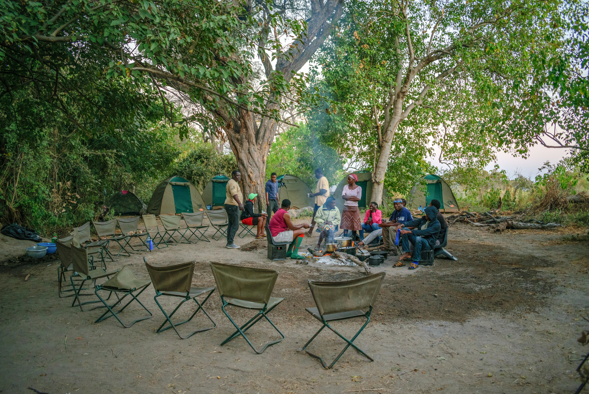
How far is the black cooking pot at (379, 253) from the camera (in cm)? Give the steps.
Edges: (370, 251), (387, 256)
True span ≈ 34.4 cm
Apparent span = √((387 - 370)² + (256 - 251)²) = 18 px
Focal length ≈ 370 px
Distance = focal length × true span / apparent span = 370 × 34.4 / 18 = 707.1 cm
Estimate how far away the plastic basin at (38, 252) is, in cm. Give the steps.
Edges: (25, 250), (46, 253)
True span ≈ 41.1 cm
Apparent span = √((46 - 25)² + (253 - 250)²) = 21 px
Distance = focal length × true span / apparent span = 370 × 41.1 / 21 = 724.1 cm
